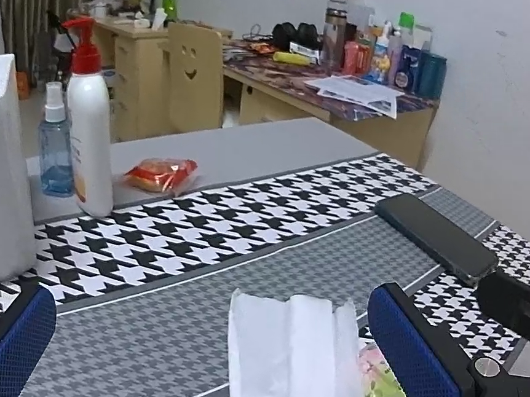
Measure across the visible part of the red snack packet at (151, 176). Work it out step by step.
Physical span ~ 8.1 cm
Edges: (123, 176), (192, 176)
Span in the image = 192 - 123 = 69 px
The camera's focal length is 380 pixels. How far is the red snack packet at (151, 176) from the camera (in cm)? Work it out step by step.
Distance = focal length * physical span / span in the image = 380 * 8.1 / 69 = 44.6 cm
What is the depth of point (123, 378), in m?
0.222
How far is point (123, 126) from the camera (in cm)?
218.6
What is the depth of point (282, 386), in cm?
22.3
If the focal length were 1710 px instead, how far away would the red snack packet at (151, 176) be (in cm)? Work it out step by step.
Distance = focal length * physical span / span in the image = 1710 * 8.1 / 69 = 200.7 cm
